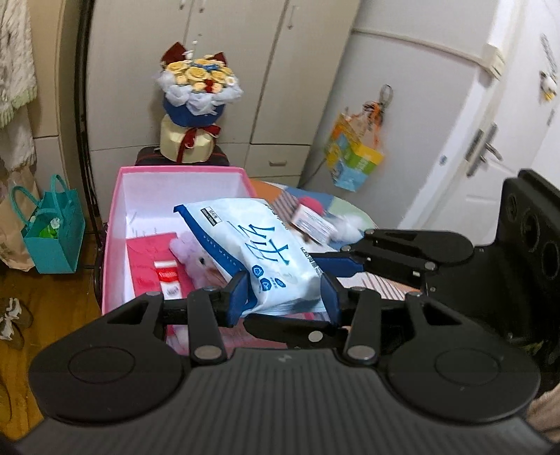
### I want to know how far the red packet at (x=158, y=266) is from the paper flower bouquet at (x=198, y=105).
Roughly 48.9 cm.

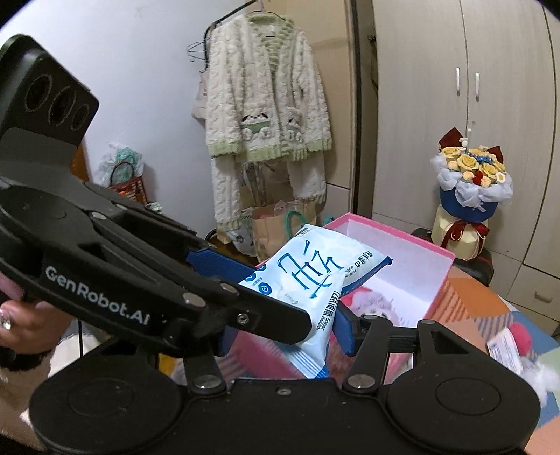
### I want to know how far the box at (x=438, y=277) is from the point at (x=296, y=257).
Roughly 31.3 cm.

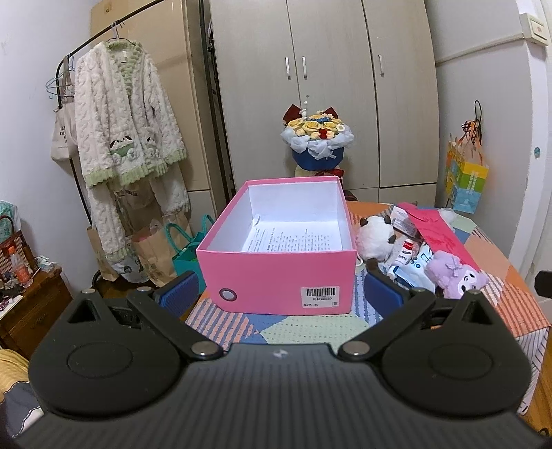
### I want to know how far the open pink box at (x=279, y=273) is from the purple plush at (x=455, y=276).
Roughly 25.6 cm.

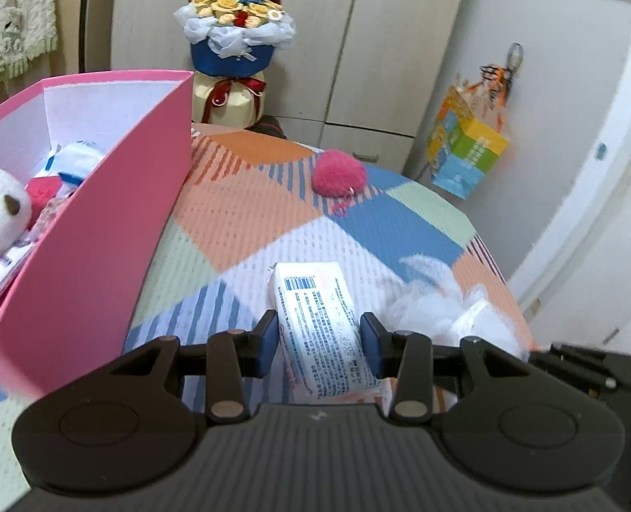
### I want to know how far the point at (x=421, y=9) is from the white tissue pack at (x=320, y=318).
Roughly 102.1 cm.

